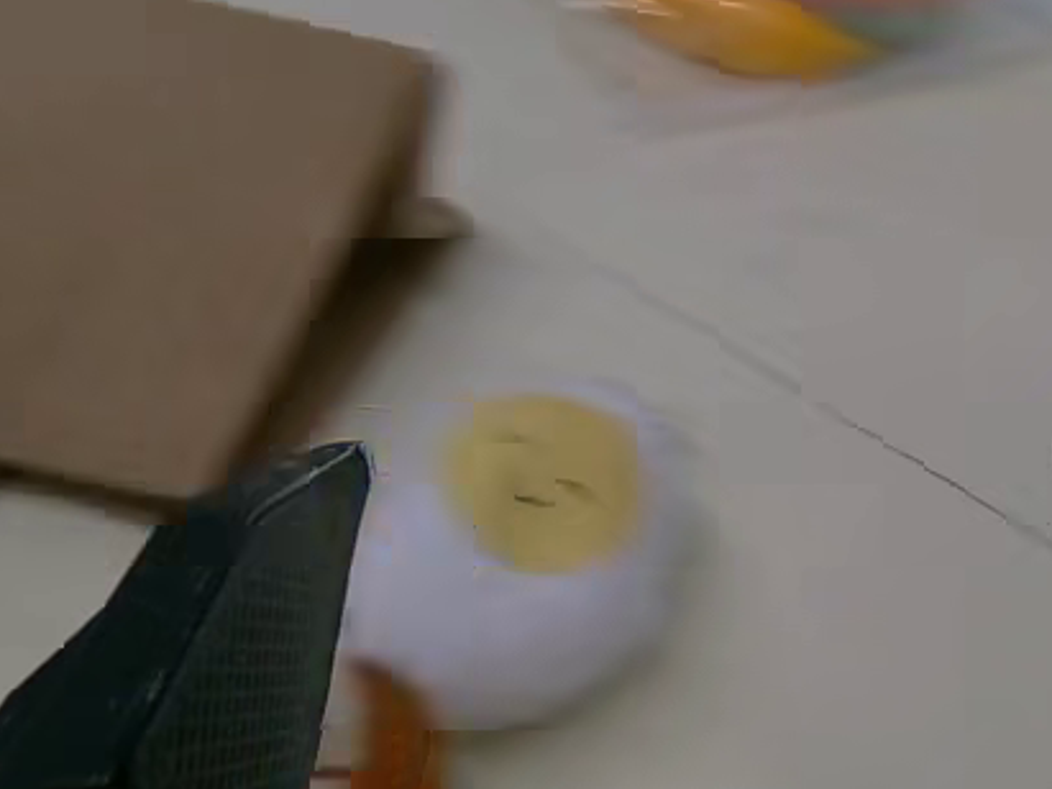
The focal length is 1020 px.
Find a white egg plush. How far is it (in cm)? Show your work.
Location: (520, 546)
Edges: (479, 727), (555, 387)
Apparent size = √((555 - 479)² + (727 - 387)²) = 348 px
Actual size ≈ 7.4 cm
Distance = focal length · actual size / apparent size = 1020 · 7.4 / 348 = 21.7 cm
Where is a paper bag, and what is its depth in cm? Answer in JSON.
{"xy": [203, 265], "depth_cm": 26.1}
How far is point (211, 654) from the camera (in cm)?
6.6
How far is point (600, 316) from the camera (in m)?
0.322
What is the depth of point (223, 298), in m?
0.257
